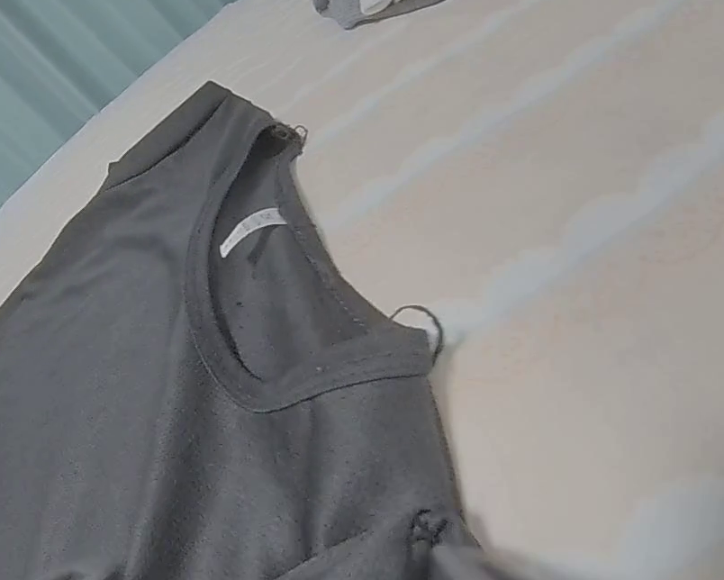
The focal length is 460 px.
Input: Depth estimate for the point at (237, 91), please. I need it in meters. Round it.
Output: 0.40m
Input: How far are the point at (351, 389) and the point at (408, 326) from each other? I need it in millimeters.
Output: 24mm
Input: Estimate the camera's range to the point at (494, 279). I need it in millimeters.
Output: 138mm
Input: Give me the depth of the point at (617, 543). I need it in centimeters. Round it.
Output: 8cm
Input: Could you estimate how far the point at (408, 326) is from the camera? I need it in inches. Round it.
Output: 5in
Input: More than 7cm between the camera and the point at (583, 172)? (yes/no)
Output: yes
